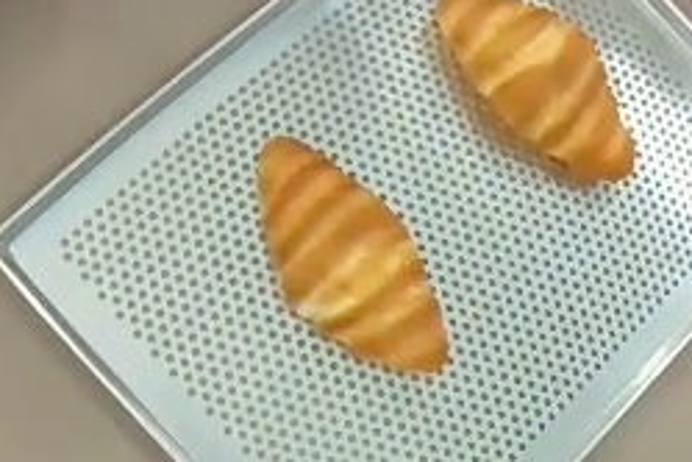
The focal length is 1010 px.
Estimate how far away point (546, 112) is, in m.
0.55
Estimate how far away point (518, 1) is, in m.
0.56
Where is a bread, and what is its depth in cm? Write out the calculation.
Position in the image: (348, 260)
Opposite edges: (283, 137), (398, 368)
Apparent span = √((398 − 283)² + (368 − 137)²) = 258 px
Real span ≈ 13.6 cm
Distance = focal length × real span ÷ apparent span = 1010 × 13.6 ÷ 258 = 53.2 cm
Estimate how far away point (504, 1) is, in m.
0.55
